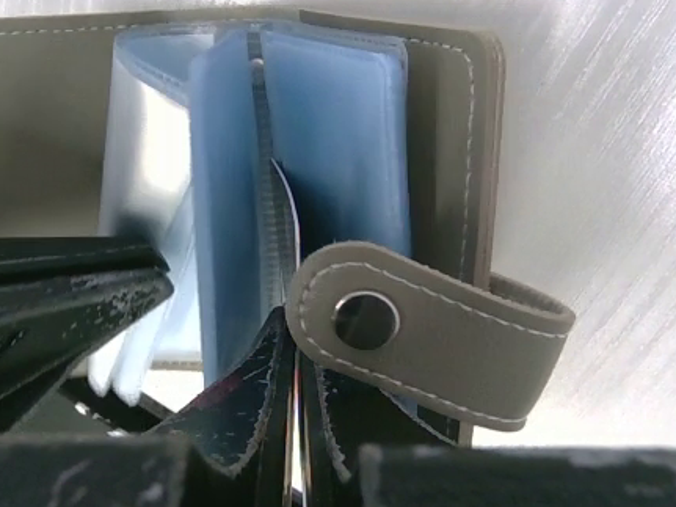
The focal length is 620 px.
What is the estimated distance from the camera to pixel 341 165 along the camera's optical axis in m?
0.114

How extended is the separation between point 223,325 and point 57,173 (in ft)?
0.244

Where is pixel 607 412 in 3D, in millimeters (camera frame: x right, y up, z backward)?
(68, -40, -157)

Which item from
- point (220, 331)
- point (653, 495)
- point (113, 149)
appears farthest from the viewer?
point (113, 149)

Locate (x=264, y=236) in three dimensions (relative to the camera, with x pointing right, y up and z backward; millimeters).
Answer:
(-16, 4, -131)

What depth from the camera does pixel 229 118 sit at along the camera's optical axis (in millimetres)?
115

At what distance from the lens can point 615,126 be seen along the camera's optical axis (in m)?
0.129

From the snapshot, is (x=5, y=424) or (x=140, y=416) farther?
(x=140, y=416)

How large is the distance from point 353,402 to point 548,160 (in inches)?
3.04

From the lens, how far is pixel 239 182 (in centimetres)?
12.1

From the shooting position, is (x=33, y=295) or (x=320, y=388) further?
(x=33, y=295)

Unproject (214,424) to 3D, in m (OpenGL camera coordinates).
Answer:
(-0.016, -0.022, -0.080)

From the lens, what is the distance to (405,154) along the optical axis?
0.340 feet

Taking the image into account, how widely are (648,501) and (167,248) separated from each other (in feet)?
0.431

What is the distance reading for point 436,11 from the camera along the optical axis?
132 millimetres

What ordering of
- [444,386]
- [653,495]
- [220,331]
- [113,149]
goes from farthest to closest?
[113,149] > [220,331] > [444,386] > [653,495]

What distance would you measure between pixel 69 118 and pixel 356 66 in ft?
0.291

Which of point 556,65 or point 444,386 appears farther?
point 556,65

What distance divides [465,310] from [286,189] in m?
0.052

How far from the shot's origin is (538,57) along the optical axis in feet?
0.423

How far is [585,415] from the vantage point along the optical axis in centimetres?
16.0

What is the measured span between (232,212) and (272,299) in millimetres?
24

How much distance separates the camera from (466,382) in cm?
9.4
